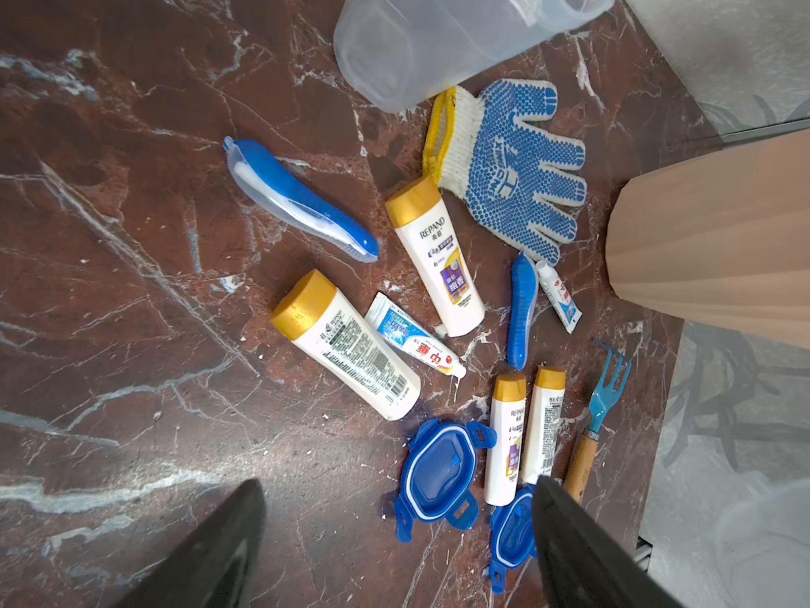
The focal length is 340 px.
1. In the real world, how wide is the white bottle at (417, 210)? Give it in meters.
0.037 m
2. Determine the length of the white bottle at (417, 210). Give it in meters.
0.119 m
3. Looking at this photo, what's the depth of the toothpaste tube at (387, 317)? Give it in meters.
0.259 m
